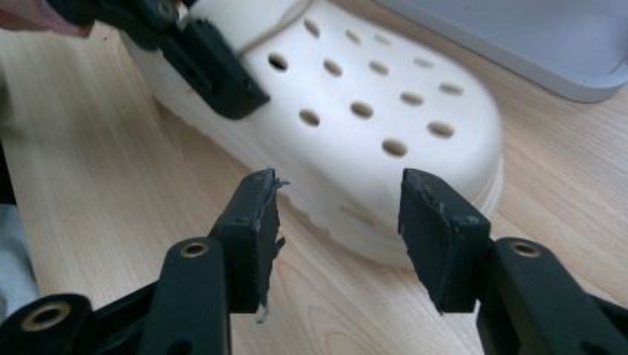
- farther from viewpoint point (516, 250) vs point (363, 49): point (363, 49)
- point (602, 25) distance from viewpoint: 211 millimeters
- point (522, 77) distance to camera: 215 millimeters
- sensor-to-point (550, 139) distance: 190 millimeters
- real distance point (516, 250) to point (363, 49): 102 millimeters
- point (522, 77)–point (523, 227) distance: 109 millimeters
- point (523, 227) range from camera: 169 millimeters
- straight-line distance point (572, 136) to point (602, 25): 87 millimeters
